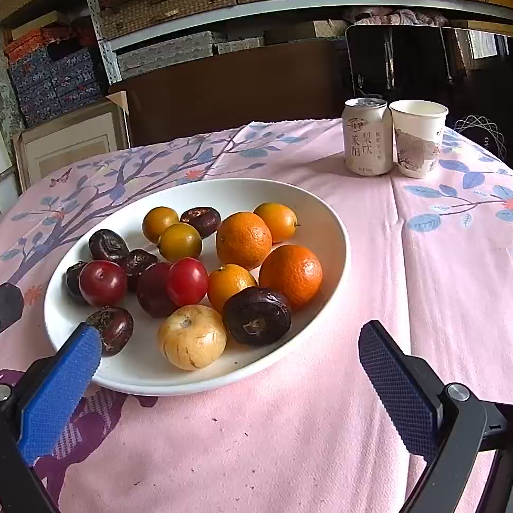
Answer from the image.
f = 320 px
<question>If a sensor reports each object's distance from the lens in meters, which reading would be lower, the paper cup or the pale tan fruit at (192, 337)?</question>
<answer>the pale tan fruit</answer>
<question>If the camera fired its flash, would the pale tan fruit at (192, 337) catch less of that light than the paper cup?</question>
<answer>no</answer>
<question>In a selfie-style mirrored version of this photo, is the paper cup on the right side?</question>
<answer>no</answer>
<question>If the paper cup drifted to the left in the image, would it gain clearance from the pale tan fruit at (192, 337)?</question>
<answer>no</answer>
